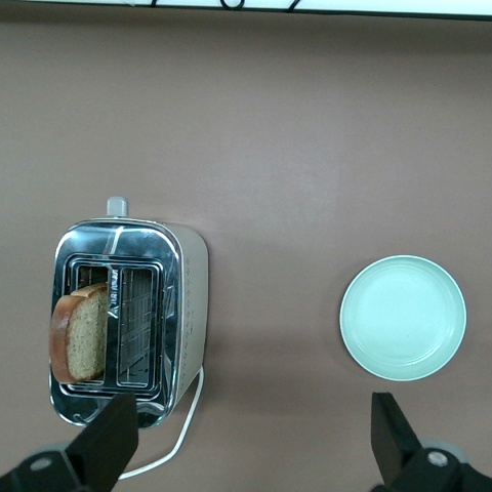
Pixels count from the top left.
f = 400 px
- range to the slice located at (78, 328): 435 millimetres
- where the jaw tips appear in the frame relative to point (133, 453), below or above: above
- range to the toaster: 459 millimetres
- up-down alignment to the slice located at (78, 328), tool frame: 47 millimetres down
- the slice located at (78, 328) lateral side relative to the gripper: left
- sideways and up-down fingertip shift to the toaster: 140 millimetres to the left, then 23 millimetres up
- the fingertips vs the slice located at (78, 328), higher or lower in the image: lower
